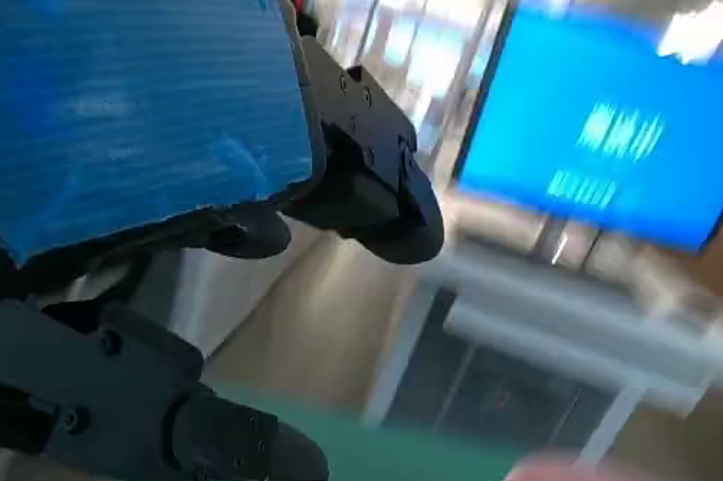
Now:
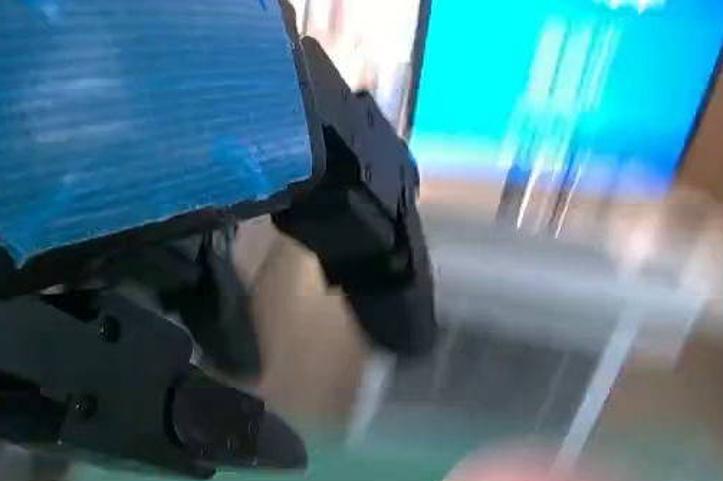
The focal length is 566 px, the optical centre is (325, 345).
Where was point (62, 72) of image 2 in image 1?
on the gripper
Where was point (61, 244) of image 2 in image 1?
on the gripper
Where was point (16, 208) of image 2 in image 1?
on the gripper
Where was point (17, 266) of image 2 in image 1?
on the gripper
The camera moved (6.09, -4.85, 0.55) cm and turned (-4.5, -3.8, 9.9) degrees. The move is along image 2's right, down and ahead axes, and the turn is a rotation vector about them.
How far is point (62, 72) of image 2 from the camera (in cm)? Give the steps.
In image 1: it moves with the camera, so can't triangulate
Estimated depth ≈ 5.3 cm
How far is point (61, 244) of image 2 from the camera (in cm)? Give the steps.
In image 1: it moves with the camera, so can't triangulate
Estimated depth ≈ 5.5 cm
